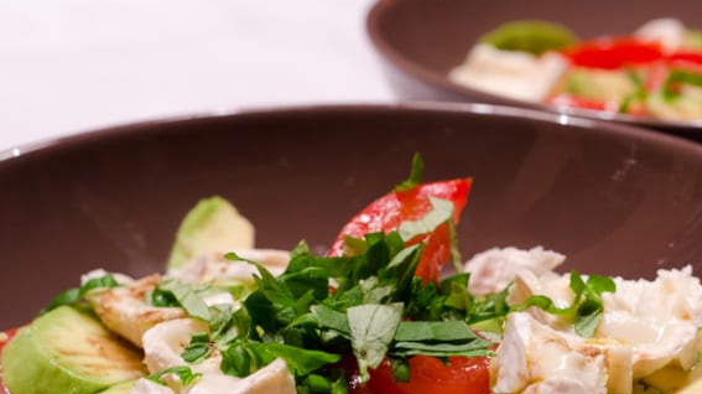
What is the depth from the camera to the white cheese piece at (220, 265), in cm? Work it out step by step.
Edges: (167, 271), (286, 266)
True span across the line of sight ≈ 3.6 cm
Span in the image = √((286 - 167)² + (271 - 266)²) = 119 px
Focal length ≈ 2110 px
Distance from the camera = focal length × true span / span in the image = 2110 × 3.6 / 119 = 63.8 cm
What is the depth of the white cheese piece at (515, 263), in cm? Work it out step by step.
Edges: (469, 291), (563, 255)
True span across the line of sight ≈ 3.0 cm
Span in the image = √((563 - 469)² + (291 - 255)²) = 101 px
Distance from the camera = focal length × true span / span in the image = 2110 × 3.0 / 101 = 62.7 cm
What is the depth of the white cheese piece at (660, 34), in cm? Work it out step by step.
Edges: (637, 29), (681, 45)
True span across the line of sight ≈ 2.4 cm
Span in the image = √((681 - 637)² + (45 - 29)²) = 47 px
Distance from the camera = focal length × true span / span in the image = 2110 × 2.4 / 47 = 107.7 cm
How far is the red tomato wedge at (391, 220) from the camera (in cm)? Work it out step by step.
Edges: (340, 230), (449, 259)
True span across the line of sight ≈ 3.3 cm
Span in the image = √((449 - 340)² + (259 - 230)²) = 113 px
Distance from the camera = focal length × true span / span in the image = 2110 × 3.3 / 113 = 61.6 cm
